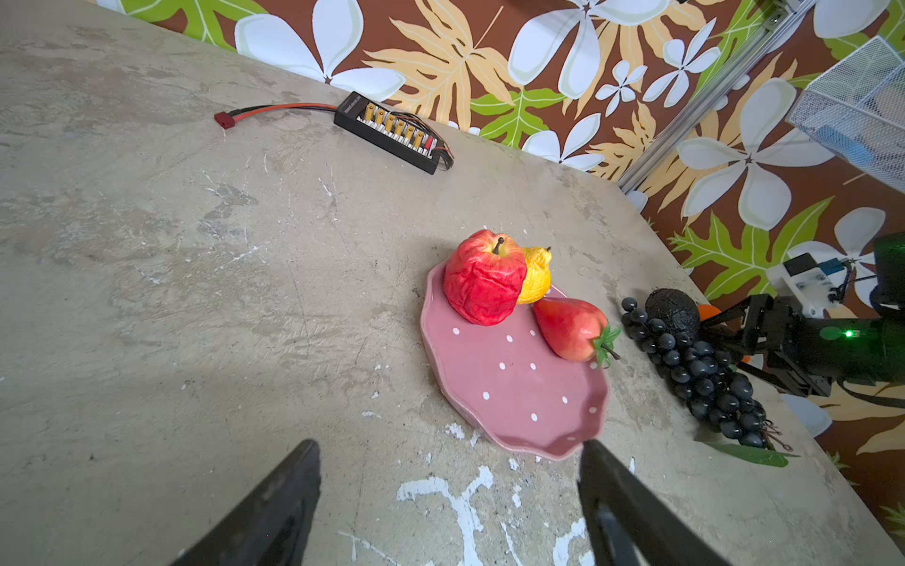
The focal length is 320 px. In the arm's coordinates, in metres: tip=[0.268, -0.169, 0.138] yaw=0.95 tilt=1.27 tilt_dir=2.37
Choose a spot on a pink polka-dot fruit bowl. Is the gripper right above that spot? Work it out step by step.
Pink polka-dot fruit bowl: pixel (529, 397)
Going straight down, the gripper lands at: (351, 527)
Offset right in the picture ≈ 0.130 m
Offset up in the picture ≈ 0.091 m
Picture right, in the arm's axes = (cos(yaw), sin(yaw)) = (cos(0.95), sin(0.95)) = (0.582, 0.813)
Picture up, in the arm's axes = (-sin(yaw), cos(yaw)) = (-0.813, 0.582)
Move = offset right * picture right + offset up * picture up = 0.130 * (0.582, 0.813) + 0.091 * (-0.813, 0.582) = (0.002, 0.159) m
Target = tip + move = (0.268, -0.169) + (0.002, 0.159) = (0.270, -0.010) m
Distance to move = sqrt(0.002^2 + 0.159^2) = 0.159 m
Lined up (within 0.02 m)? 0.159 >= 0.02, so no
